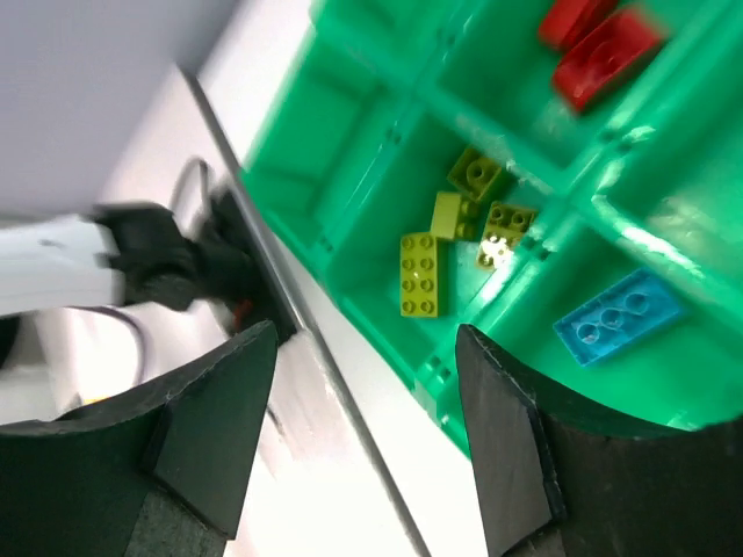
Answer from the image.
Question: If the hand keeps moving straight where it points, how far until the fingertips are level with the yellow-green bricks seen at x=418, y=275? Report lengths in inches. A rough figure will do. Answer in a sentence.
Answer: The remaining forward travel before the fingers are even with the yellow-green bricks seen at x=418, y=275 is 6 in.

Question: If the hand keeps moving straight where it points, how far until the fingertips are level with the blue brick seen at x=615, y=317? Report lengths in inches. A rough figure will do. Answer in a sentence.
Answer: The remaining forward travel before the fingers are even with the blue brick seen at x=615, y=317 is 3 in.

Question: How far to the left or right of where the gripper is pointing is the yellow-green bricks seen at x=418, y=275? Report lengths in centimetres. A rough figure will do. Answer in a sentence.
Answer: The sideways correction needed to align the end effector with the yellow-green bricks seen at x=418, y=275 is 3 cm to the right.

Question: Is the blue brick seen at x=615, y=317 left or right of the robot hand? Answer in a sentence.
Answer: With the gripper as reference, the blue brick seen at x=615, y=317 sits to the right.

